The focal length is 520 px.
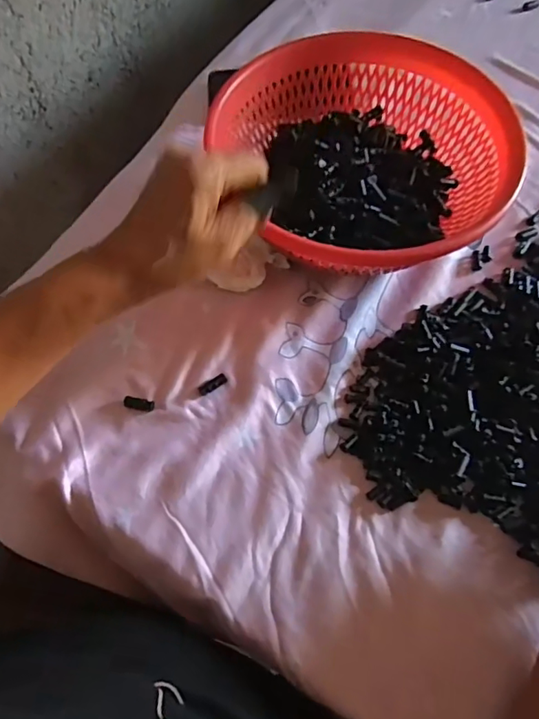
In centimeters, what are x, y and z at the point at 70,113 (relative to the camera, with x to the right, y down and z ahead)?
(-28.9, -35.7, 74.5)

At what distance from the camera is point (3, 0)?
0.58 m

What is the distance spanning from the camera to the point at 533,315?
0.45 meters

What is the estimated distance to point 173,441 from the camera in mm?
419

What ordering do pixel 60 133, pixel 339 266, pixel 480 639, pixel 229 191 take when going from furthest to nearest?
pixel 60 133 → pixel 339 266 → pixel 480 639 → pixel 229 191

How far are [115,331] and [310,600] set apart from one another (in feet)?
0.89

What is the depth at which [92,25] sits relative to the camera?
0.70 metres

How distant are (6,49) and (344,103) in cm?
41.8

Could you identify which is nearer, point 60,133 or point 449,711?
point 449,711

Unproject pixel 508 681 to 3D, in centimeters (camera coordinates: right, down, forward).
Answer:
(15.6, 21.2, 35.0)

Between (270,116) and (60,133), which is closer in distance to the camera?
(270,116)

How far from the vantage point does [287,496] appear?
1.318 ft

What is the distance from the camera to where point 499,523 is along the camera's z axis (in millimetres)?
392

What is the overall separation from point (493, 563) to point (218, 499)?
0.20 metres

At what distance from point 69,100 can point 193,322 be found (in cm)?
47.9

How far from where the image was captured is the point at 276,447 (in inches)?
16.57

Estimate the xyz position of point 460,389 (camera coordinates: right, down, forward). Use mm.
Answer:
(151, 24, 421)

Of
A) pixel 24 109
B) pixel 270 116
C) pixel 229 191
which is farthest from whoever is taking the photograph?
pixel 24 109

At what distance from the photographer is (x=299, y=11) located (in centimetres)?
66.1

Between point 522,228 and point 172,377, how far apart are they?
1.173 feet

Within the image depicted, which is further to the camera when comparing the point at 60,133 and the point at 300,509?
the point at 60,133

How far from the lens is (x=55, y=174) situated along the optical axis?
0.78m

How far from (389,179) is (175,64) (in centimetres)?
59.2
